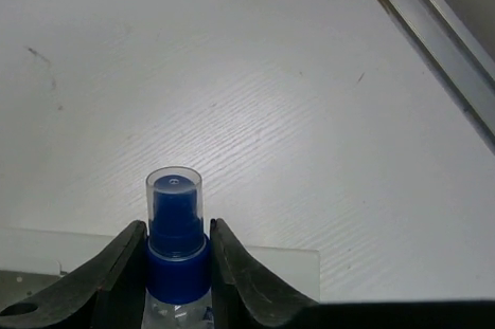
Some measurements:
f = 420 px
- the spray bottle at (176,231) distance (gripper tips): 21 mm
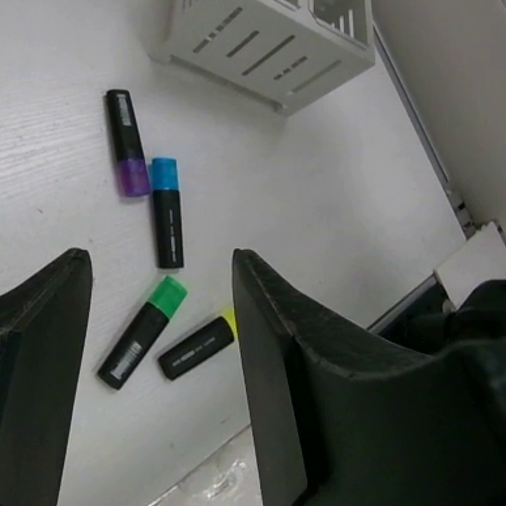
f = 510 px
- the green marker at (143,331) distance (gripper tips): 288 mm
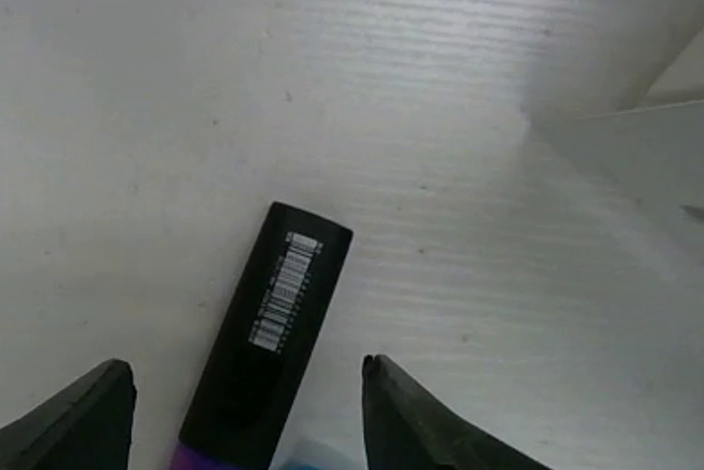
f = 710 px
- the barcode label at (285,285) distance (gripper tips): 46 mm
